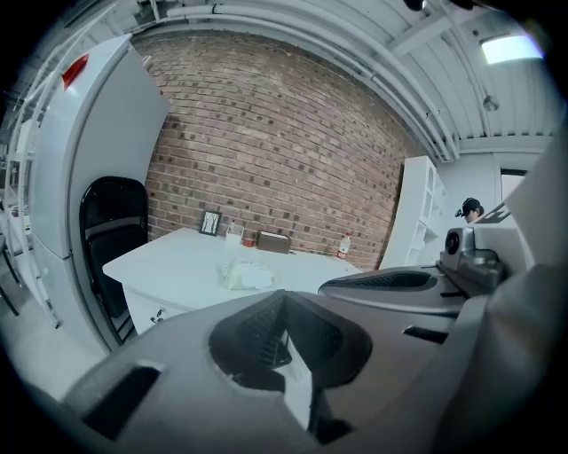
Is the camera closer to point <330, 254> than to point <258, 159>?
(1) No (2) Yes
(1)
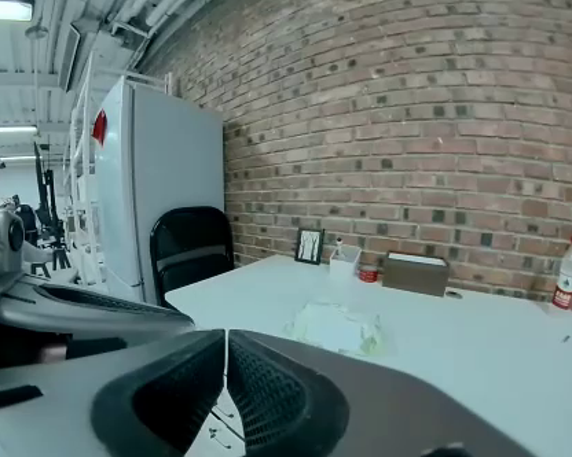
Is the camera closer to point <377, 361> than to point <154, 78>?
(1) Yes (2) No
(1)
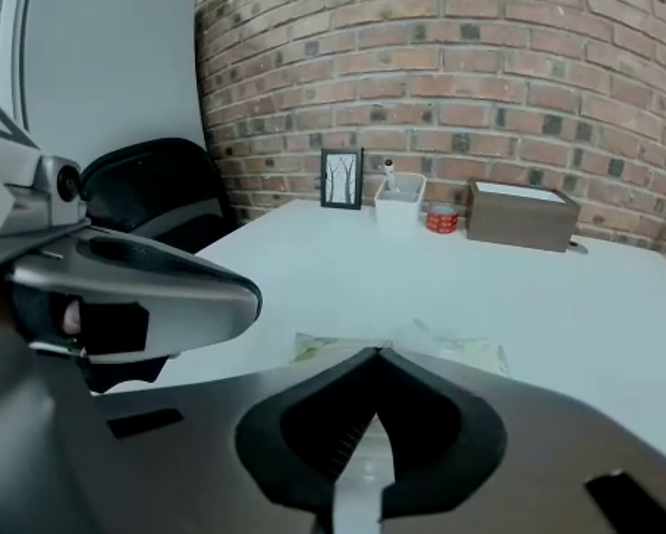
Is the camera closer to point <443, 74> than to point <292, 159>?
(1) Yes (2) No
(1)
